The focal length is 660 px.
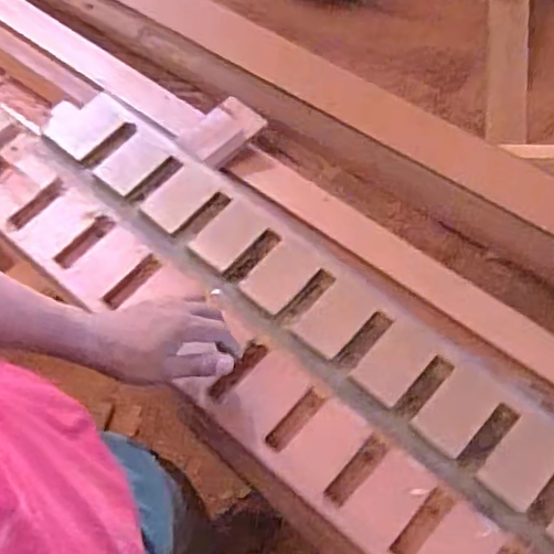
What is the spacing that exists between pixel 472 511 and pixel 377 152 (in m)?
0.554

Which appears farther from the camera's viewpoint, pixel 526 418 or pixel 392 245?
pixel 392 245

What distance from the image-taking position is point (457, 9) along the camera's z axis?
1143 mm

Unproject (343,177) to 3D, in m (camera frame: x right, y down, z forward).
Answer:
(0.103, -0.150, 1.025)

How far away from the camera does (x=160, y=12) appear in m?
1.199

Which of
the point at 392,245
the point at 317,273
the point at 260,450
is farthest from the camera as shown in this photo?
the point at 392,245

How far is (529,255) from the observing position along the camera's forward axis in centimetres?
93.1

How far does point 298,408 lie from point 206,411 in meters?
0.097

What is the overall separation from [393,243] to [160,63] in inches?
20.40

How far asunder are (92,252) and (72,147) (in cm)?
17.1

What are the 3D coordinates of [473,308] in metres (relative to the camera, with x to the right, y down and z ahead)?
(0.267, 0.044, 0.889)

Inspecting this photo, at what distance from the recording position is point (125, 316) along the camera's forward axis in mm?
624

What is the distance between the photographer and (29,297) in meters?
0.533

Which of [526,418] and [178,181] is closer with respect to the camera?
[526,418]

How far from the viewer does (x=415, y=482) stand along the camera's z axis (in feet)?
2.127

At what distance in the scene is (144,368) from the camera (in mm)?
602

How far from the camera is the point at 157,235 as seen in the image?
2.674ft

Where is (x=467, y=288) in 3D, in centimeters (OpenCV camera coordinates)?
(25.9, 1.7, 89.3)

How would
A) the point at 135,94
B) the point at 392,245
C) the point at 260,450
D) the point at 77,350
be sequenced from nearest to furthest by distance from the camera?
1. the point at 77,350
2. the point at 260,450
3. the point at 392,245
4. the point at 135,94

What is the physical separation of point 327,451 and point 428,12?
0.812 m

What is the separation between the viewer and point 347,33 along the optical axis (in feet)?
3.957

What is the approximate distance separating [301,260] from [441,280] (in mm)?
233

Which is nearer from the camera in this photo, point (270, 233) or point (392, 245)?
point (270, 233)
